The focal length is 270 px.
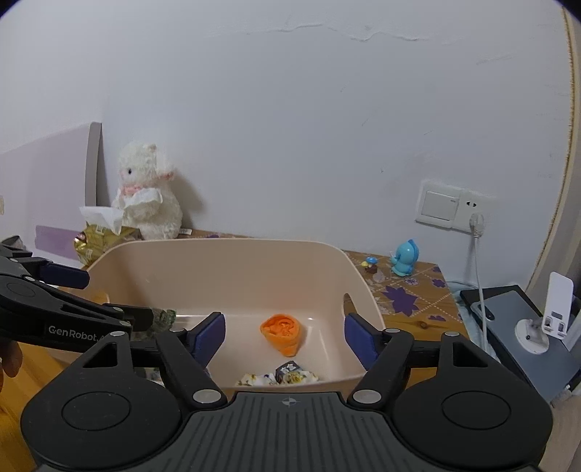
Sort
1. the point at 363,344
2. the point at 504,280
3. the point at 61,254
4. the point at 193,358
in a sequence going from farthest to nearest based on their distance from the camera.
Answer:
the point at 61,254 > the point at 504,280 > the point at 363,344 > the point at 193,358

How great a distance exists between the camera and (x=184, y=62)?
41.8 cm

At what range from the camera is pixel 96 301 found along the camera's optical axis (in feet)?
0.790

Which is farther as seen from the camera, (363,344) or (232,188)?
(232,188)

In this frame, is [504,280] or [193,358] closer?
[193,358]

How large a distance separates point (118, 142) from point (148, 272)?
435mm

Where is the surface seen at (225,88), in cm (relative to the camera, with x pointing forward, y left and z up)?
(43.9, 12.8, 31.8)

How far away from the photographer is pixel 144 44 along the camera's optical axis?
39.7cm

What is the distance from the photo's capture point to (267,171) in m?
0.510

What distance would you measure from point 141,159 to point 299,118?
31.0 cm

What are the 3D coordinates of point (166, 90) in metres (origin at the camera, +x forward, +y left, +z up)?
(0.451, 0.264, 0.345)

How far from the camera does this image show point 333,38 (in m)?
0.365

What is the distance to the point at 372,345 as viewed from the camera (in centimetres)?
10.3

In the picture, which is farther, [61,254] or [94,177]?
[61,254]

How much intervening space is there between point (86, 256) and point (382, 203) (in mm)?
579

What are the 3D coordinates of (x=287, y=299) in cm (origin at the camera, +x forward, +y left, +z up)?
(34.8, 0.6, -5.9)

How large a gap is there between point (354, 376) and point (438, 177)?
445mm

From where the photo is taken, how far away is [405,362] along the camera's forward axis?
7.4 cm

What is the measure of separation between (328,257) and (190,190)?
0.385m

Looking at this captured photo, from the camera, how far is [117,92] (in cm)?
45.7

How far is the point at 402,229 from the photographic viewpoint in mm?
518

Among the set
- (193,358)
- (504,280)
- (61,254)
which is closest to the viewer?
(193,358)

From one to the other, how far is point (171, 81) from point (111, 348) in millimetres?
570
